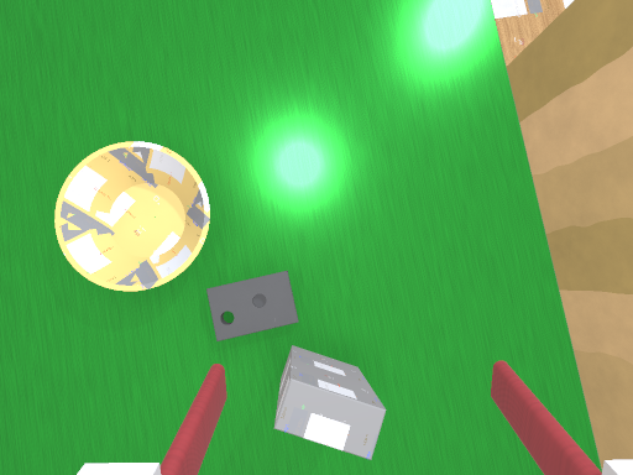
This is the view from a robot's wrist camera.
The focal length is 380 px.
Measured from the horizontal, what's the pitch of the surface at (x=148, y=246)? Roughly 0°
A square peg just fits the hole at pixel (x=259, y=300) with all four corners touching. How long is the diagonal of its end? Roughly 1.2 centimetres
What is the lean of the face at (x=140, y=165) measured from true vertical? Roughly 39°
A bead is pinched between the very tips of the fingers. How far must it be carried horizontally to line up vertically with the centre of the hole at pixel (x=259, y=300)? Roughly 5.2 centimetres
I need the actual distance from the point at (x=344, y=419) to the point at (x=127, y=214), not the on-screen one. Roughly 24.9 centimetres
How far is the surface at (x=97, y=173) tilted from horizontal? Roughly 52°
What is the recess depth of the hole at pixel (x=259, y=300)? Roughly 0.5 centimetres
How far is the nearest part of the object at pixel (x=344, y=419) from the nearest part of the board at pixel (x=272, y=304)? Roughly 2.0 centimetres
